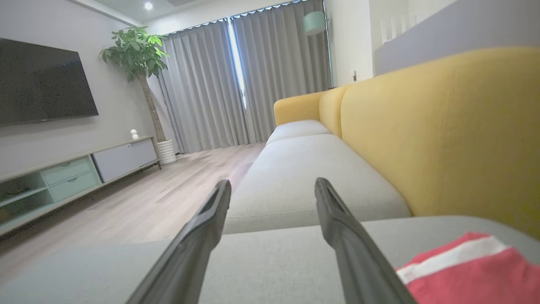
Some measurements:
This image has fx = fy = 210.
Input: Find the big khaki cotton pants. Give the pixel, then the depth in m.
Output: no big khaki cotton pants visible
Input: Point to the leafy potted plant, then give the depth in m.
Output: (135, 51), 2.66 m
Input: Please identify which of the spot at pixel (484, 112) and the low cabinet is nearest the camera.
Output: spot at pixel (484, 112)
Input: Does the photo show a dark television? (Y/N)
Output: Y
